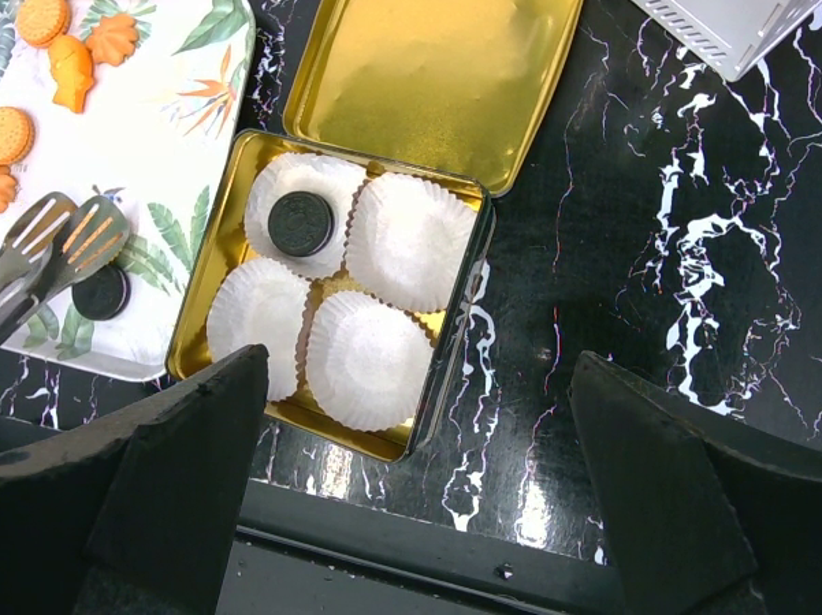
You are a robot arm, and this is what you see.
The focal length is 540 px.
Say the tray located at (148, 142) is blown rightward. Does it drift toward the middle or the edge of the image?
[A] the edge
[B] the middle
[B] the middle
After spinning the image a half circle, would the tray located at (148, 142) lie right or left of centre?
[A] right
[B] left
[A] right
